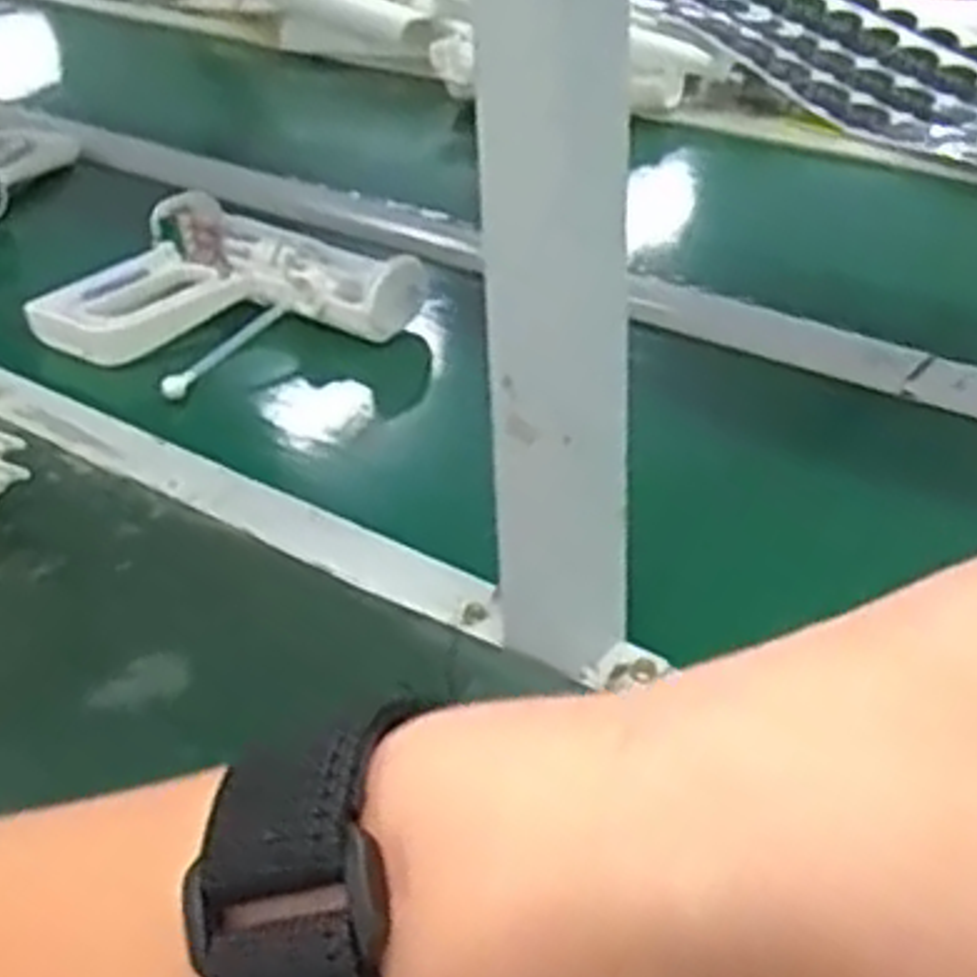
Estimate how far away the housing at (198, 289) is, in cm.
94.0
